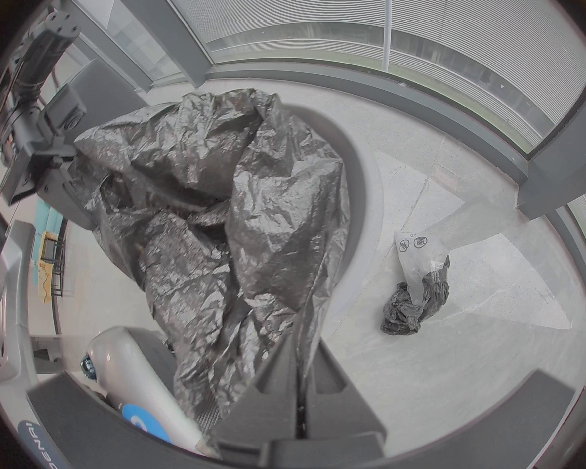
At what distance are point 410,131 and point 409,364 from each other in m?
0.540

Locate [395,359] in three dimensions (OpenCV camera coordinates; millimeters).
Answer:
(198, 242, 253)

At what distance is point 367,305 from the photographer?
0.295 metres

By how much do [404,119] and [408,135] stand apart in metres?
0.060

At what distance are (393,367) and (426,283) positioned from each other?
187 millimetres

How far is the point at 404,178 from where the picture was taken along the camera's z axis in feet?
1.088

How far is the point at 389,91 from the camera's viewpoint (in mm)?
338

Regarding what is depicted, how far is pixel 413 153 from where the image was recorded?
0.336 m

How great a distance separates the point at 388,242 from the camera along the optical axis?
31.1cm

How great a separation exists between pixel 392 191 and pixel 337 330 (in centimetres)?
31.0

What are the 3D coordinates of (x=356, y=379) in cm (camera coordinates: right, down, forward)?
(12.6, 28.8, 26.3)

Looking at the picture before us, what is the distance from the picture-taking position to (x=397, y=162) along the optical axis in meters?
0.344

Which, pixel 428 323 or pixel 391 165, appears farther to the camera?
pixel 391 165

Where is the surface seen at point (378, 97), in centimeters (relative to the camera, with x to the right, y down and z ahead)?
(23.6, -38.7, 37.1)

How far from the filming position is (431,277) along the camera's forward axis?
0.208 meters

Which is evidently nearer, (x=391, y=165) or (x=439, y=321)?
(x=439, y=321)

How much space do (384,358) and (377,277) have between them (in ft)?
0.531

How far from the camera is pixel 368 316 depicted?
290 mm

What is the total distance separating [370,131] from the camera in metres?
0.383

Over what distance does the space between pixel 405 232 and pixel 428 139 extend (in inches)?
10.87
